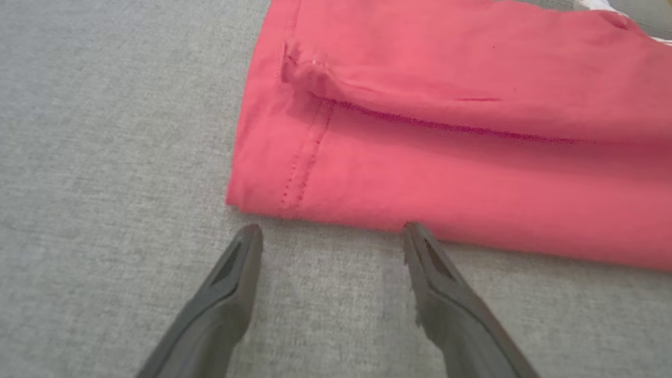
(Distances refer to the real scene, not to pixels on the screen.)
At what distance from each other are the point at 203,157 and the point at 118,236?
0.039 metres

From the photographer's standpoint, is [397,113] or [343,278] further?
[397,113]

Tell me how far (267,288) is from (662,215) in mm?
141

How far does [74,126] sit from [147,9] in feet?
0.309

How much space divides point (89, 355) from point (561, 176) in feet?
0.527

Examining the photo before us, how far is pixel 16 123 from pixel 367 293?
0.461 ft

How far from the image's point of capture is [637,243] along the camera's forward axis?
0.120 m

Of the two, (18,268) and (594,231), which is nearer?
(18,268)

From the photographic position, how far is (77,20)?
0.175 metres

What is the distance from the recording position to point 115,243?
104mm

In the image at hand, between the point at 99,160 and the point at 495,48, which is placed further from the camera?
the point at 495,48

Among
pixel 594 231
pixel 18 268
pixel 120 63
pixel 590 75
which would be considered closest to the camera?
pixel 18 268

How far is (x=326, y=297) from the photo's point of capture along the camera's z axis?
0.103 meters

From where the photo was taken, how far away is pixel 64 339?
8.7 centimetres

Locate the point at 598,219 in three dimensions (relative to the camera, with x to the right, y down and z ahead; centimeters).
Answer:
(9.1, 1.1, 12.2)

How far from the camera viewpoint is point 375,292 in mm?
106

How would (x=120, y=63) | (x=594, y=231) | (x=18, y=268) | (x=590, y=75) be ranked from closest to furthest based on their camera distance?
(x=18, y=268) < (x=594, y=231) < (x=120, y=63) < (x=590, y=75)

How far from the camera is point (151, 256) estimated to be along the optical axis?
0.337 feet

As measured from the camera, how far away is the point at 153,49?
6.51 inches

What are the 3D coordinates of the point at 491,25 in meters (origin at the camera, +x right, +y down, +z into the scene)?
(0.099, -0.104, 0.231)

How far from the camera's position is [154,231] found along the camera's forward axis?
10.8 cm

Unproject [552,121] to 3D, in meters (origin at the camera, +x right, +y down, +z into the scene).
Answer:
(0.081, -0.025, 0.134)

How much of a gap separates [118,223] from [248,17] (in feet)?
0.452
